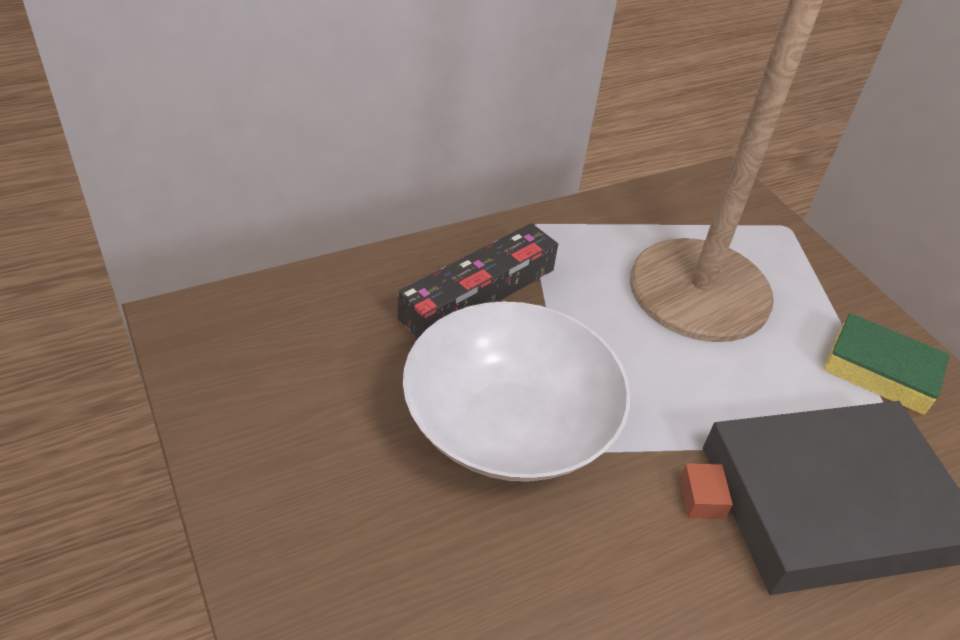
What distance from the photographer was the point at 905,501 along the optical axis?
66.8cm

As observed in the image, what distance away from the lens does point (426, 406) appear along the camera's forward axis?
71.5 centimetres

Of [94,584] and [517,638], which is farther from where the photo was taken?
[94,584]

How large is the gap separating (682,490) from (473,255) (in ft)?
0.97

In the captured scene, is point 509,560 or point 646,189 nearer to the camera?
point 509,560

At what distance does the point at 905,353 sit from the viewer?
796 mm

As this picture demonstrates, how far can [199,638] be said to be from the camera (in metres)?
1.24

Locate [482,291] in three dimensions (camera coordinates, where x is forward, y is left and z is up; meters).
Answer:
(0.811, -0.002, 0.027)

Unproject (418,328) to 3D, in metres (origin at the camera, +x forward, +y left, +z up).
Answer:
(0.789, 0.057, -0.008)

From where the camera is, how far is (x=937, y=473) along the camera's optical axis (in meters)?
0.69

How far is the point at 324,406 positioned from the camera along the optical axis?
0.74 meters

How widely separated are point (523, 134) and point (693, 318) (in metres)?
0.57

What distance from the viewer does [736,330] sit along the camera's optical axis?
82.2 cm

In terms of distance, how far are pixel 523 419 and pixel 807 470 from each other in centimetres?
23.4

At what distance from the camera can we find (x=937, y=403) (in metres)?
0.80

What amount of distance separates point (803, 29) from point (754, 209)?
1.137 ft

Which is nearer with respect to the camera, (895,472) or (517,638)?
(517,638)
